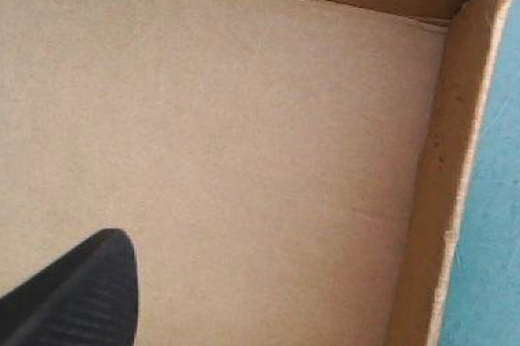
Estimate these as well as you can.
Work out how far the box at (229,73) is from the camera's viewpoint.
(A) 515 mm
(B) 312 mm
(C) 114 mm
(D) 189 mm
B
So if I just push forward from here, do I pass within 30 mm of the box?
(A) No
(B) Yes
A
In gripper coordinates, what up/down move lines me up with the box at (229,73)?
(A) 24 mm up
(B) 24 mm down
B
